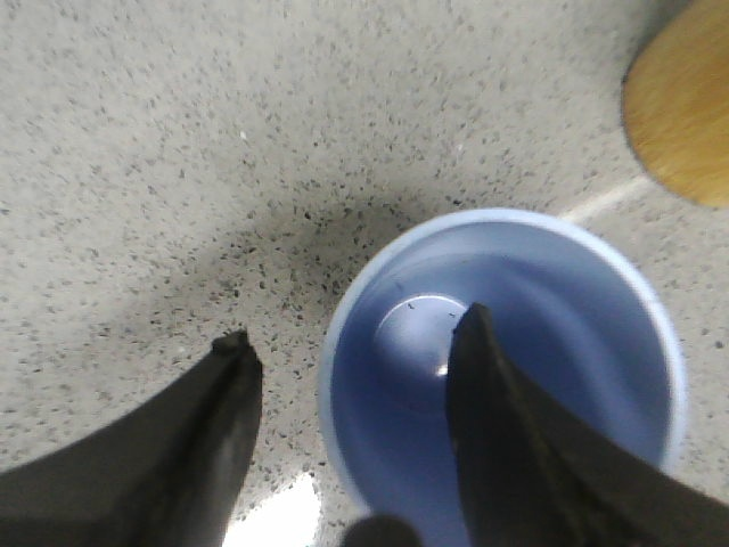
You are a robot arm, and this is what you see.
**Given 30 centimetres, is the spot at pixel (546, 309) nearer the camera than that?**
Yes.

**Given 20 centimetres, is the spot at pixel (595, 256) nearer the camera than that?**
Yes.

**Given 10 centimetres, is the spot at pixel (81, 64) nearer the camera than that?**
No.

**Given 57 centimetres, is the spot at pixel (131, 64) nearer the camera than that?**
Yes.

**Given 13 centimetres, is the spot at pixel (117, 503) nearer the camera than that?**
Yes.

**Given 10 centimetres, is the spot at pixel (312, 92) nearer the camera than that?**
No.

